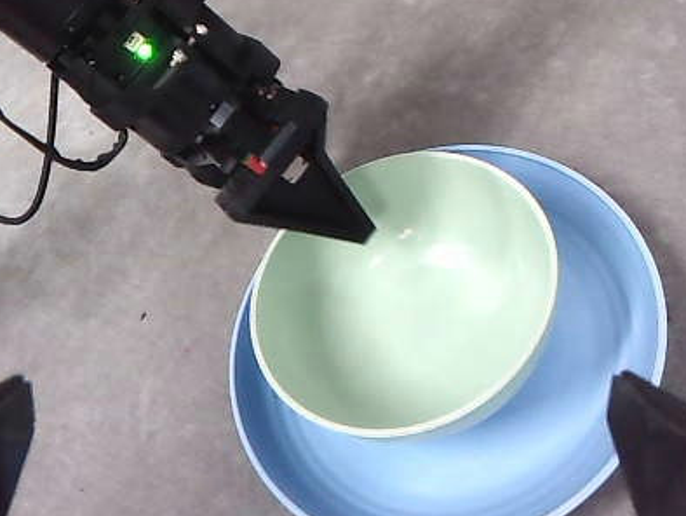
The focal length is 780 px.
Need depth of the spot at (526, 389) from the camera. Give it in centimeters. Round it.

Its depth is about 35 centimeters.

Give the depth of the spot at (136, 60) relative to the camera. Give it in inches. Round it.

It's about 11 inches away.

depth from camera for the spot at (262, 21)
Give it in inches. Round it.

22 inches.

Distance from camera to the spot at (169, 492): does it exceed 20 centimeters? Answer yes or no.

Yes

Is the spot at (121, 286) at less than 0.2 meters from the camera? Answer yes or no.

No

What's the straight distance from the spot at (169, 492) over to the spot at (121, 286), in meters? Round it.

Approximately 0.14 meters.

